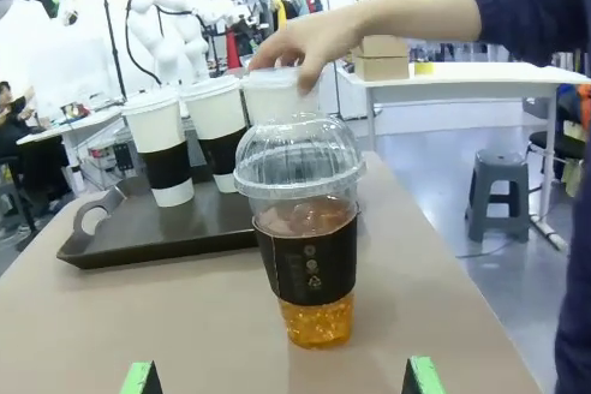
Do you know how wide the cup at pixel x=151, y=114 is? (in centimeters)
6.8 centimetres
Can you estimate how far the cup at pixel x=151, y=114 is from the dark tray at pixel x=136, y=232? (in centimeters)
16.5 centimetres
